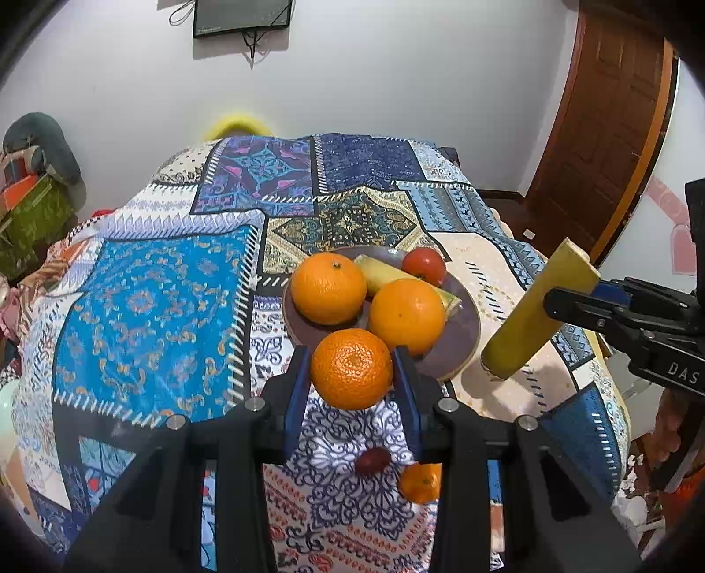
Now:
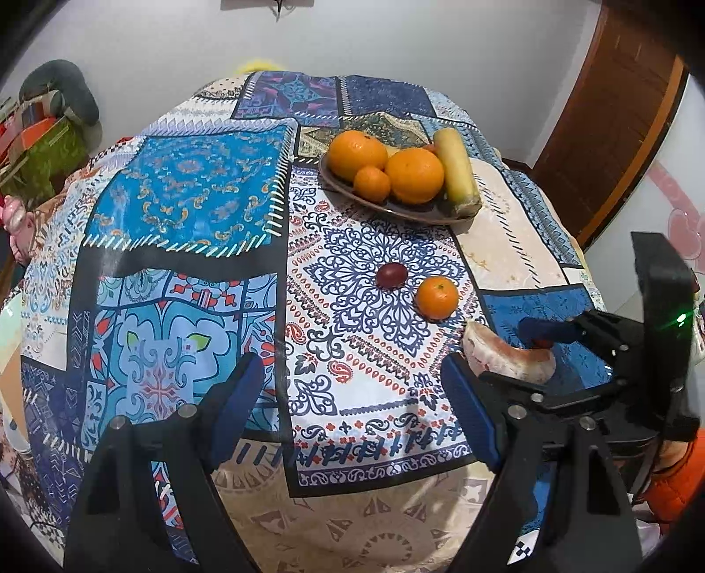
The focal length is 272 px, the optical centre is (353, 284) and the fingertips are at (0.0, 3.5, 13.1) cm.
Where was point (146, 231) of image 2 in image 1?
[109, 396]
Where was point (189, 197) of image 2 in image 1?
[144, 352]
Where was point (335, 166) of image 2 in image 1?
[303, 310]
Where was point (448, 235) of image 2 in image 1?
[442, 384]
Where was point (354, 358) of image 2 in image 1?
[333, 551]
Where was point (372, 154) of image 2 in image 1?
[344, 294]
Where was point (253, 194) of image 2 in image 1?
[209, 354]
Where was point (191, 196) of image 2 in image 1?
[146, 351]
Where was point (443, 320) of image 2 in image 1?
[429, 501]
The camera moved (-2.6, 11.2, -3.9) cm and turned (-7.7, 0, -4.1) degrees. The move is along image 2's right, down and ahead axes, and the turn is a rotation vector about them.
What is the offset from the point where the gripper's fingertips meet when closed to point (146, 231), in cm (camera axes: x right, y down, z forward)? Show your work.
Same point in image 1: (109, 396)
Lens distortion: too large to triangulate
Estimated depth ≈ 19.9 cm
Right of the camera ≈ -19.6 cm
Down from the camera ≈ -5.0 cm
Offset = (right, down, depth) - fingertips = (-19.6, -5.0, 19.9) - (0.0, 3.5, 13.1) = (-19.6, -8.5, 6.8) cm
Is that point where the fingertips would close? no
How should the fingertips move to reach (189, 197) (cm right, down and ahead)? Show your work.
Same point in image 1: (144, 352)
Lens distortion: too large to triangulate
Estimated depth ≈ 23.3 cm
Right of the camera ≈ -16.9 cm
Down from the camera ≈ -8.9 cm
Offset = (right, down, depth) - fingertips = (-16.9, -8.9, 23.3) - (0.0, 3.5, 13.1) = (-16.9, -12.4, 10.2) cm
Is that point where the fingertips would close? no
